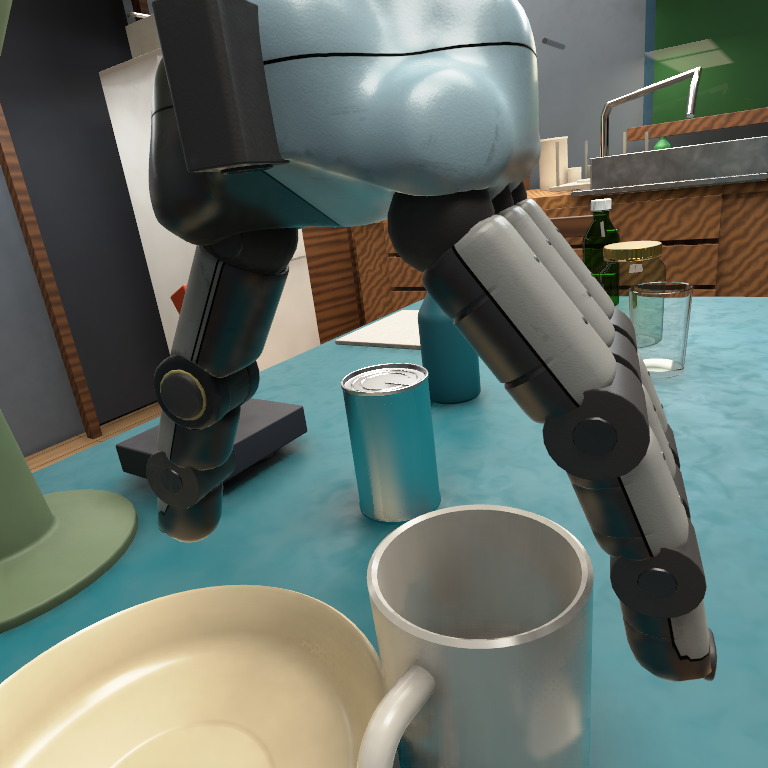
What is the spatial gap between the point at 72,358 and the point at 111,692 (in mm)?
2799

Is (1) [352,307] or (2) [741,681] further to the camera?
(1) [352,307]

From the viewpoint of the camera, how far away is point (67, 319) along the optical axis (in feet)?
9.249

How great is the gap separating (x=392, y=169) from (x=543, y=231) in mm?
76

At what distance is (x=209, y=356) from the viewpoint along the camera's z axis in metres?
0.197

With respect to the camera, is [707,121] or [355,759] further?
[707,121]

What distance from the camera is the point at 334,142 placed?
124 millimetres

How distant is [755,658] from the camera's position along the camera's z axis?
292mm

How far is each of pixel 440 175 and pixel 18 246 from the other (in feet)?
10.142

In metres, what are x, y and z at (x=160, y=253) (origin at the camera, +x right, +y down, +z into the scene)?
(-1.037, -0.605, 2.668)

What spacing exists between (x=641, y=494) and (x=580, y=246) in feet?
7.990

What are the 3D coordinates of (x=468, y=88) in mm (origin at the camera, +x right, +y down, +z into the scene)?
(18, -62, 120)

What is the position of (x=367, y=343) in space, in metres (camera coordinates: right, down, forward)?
(-0.027, -0.067, 0.945)

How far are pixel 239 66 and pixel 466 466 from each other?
442 mm

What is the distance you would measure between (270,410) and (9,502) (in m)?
0.236

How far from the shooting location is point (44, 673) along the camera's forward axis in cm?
28.8

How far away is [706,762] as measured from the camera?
24.6 cm

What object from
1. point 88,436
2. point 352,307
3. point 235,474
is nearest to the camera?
point 235,474

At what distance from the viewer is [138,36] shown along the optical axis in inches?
95.51

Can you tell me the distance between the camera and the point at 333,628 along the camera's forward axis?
292 mm

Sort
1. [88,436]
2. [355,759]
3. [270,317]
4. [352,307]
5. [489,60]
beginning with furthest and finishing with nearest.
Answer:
1. [352,307]
2. [88,436]
3. [355,759]
4. [270,317]
5. [489,60]

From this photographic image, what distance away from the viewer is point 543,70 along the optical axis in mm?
3083

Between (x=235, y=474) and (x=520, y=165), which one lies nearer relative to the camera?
(x=520, y=165)
